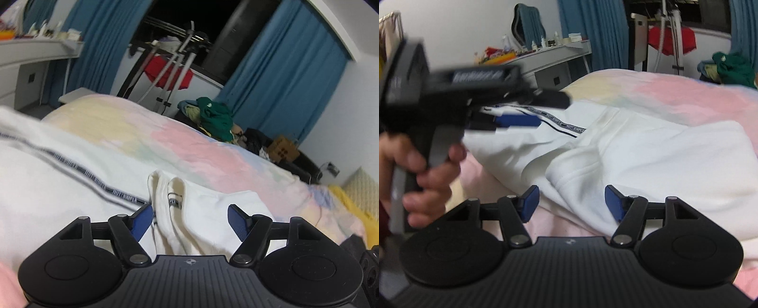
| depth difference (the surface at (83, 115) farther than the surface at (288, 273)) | 36 centimetres |
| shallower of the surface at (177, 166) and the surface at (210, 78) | the surface at (177, 166) |
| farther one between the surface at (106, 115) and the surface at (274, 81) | the surface at (274, 81) |
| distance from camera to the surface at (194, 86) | 176 centimetres |
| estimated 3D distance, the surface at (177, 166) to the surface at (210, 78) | 160 centimetres |
